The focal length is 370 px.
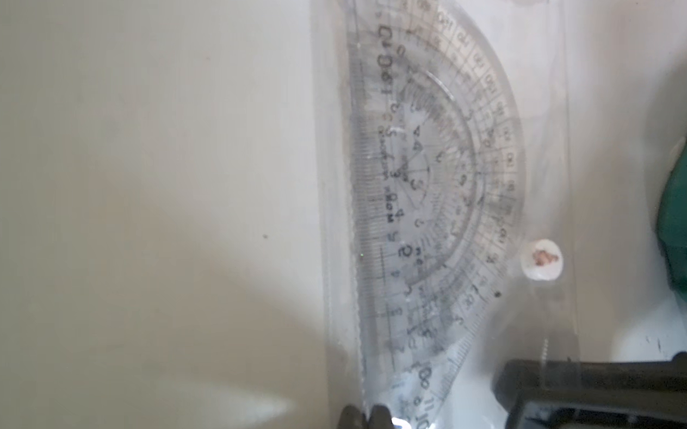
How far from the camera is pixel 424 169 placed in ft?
0.344

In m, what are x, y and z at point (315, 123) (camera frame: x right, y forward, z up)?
(-0.007, 0.090, 0.021)

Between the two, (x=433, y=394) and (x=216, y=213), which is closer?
(x=216, y=213)

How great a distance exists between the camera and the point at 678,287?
8.40 inches

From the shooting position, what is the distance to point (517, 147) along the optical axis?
0.413 ft

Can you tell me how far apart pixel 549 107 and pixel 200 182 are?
130 millimetres

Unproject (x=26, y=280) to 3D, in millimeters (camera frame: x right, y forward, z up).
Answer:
(-52, 64, -10)

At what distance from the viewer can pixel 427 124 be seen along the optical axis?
10.5cm

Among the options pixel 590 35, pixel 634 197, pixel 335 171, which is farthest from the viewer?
pixel 634 197

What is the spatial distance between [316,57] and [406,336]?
0.245ft

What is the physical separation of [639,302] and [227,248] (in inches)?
8.98

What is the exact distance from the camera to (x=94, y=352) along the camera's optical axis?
69 millimetres

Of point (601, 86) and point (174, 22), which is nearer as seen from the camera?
point (174, 22)

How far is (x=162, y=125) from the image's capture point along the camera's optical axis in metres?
0.073

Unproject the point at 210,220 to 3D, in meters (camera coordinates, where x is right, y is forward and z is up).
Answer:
(-0.028, 0.078, -0.001)

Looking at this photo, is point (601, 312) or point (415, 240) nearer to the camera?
point (415, 240)

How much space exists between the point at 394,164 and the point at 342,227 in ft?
0.072

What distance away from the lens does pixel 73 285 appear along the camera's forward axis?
6.7cm

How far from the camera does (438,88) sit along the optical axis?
4.19 inches

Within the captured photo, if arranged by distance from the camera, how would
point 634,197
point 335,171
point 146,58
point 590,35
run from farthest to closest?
point 634,197
point 590,35
point 335,171
point 146,58

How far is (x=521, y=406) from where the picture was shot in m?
0.115

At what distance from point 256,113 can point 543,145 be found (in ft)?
0.361

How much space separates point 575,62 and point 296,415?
0.545 ft
